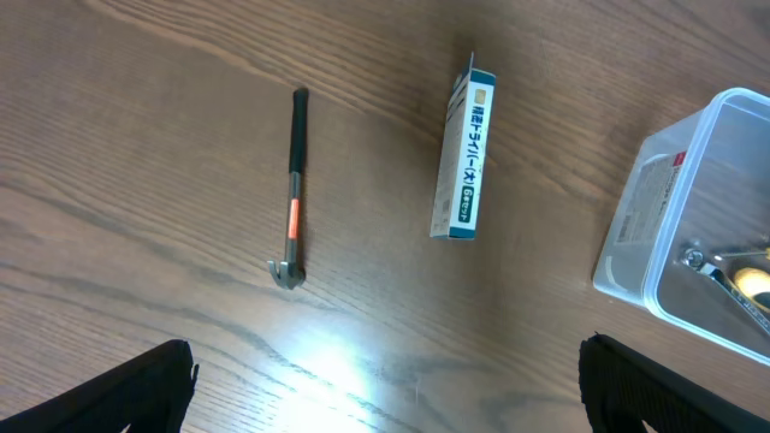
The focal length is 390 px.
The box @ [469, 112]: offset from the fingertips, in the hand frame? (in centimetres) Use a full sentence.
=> Relative to the gripper's fingertips, the box @ [469, 112] is positioned 6.4 centimeters to the right, 1.1 centimeters up and 23.9 centimeters forward.
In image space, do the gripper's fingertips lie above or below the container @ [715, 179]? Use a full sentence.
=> In the photo, the gripper's fingertips are below the container @ [715, 179].
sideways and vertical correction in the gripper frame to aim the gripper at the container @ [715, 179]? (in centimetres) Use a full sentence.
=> The in-plane displacement from the gripper axis to the container @ [715, 179] amounts to 32.7 centimeters to the right and 6.5 centimeters down.
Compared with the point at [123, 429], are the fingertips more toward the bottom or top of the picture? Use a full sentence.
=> The fingertips are nearer the top of the picture than the point at [123, 429].
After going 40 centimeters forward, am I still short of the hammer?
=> no
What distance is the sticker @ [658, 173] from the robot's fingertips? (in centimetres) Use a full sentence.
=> The sticker @ [658, 173] lies roughly 34.7 centimeters from the fingertips.
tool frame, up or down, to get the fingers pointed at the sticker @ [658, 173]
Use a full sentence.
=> In the gripper's own frame, pointing straight at the sticker @ [658, 173] requires the gripper to move down.
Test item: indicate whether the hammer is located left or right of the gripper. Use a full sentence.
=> In this image, the hammer sits on the gripper's left.
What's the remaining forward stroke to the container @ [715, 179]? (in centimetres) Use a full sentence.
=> Only counting the approach direction, the container @ [715, 179] is forward of the fingertip plane by 29.4 centimeters.
